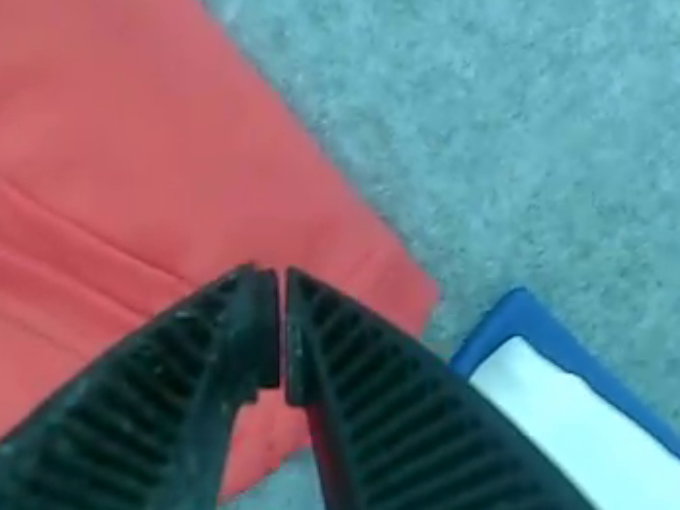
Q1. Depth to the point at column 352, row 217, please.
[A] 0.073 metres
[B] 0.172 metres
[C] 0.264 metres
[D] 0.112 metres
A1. [C]

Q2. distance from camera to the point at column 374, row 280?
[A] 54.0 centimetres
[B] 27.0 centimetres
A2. [B]

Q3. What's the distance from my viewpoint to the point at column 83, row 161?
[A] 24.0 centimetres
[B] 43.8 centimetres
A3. [A]

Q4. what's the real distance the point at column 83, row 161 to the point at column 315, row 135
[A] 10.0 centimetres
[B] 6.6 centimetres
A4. [B]

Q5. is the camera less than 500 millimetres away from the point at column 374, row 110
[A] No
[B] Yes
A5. [B]

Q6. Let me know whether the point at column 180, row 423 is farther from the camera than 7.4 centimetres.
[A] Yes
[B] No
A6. [A]

